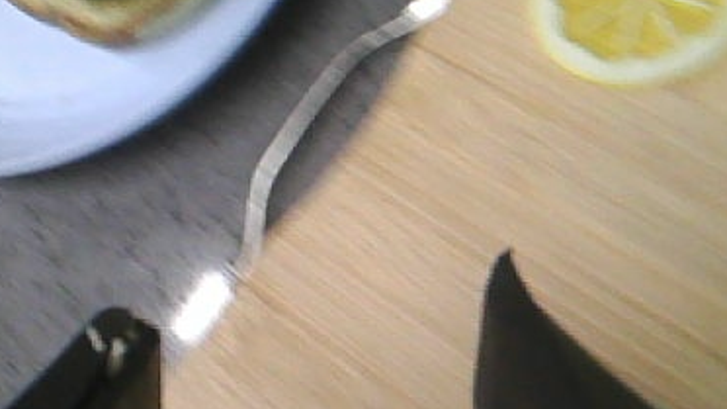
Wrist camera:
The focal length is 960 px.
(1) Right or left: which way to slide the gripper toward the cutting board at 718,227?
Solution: right
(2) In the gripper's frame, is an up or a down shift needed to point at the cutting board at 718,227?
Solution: down
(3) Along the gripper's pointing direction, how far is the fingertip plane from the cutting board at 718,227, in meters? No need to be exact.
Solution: approx. 0.13 m
